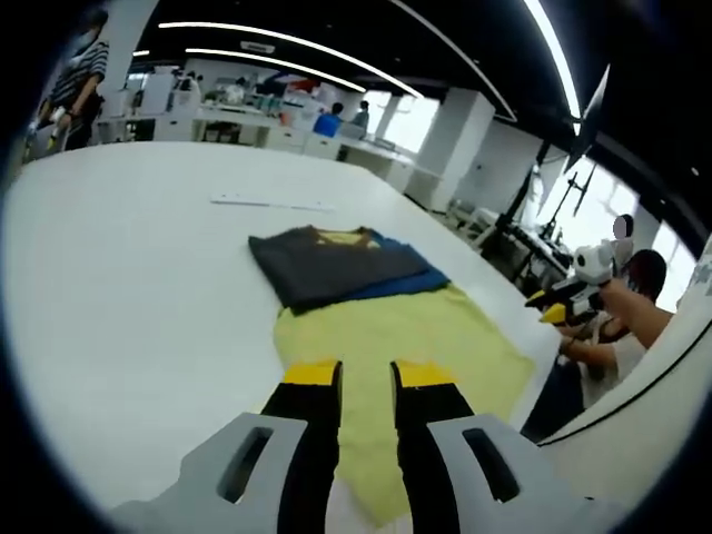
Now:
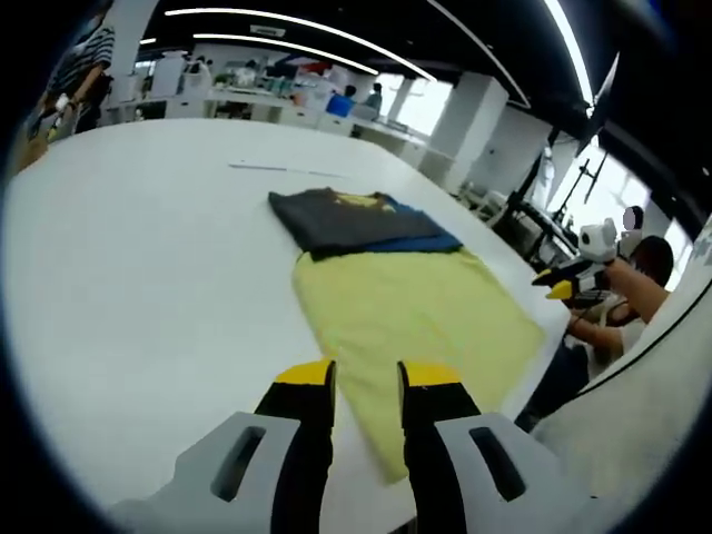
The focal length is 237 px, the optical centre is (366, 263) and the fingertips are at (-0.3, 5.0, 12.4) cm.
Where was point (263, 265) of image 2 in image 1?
[244, 321]
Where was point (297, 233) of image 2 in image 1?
[278, 284]
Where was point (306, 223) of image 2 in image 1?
[287, 271]
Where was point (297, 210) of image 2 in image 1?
[278, 256]
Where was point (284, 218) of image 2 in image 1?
[264, 266]
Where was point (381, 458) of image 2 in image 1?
[363, 508]
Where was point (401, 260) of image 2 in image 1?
[385, 304]
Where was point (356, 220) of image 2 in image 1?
[339, 264]
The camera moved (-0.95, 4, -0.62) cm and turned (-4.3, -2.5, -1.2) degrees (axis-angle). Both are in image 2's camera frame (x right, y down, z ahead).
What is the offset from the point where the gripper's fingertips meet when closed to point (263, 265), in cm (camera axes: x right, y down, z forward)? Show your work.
Match in image 1: (244, 321)
Lens distortion: too large to triangulate
Depth ≈ 23.7 cm
Right of the camera ≈ -11.0 cm
Down from the camera ≈ 0.2 cm
From the fingertips = (right, down, depth) − fingertips = (-11.0, 0.2, 23.7) − (-0.3, 5.0, 12.4) = (-10.7, -4.8, 11.3) cm
Between the fingers? no
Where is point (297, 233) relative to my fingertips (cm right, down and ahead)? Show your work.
Match in image 1: (278, 284)
Lens distortion: too large to triangulate
Depth ≈ 28.8 cm
Right of the camera ≈ -8.6 cm
Down from the camera ≈ -3.8 cm
From the fingertips = (right, down, depth) − fingertips = (-8.6, -3.8, 28.8) − (-0.3, 5.0, 12.4) = (-8.3, -8.8, 16.4) cm
Between the fingers? no
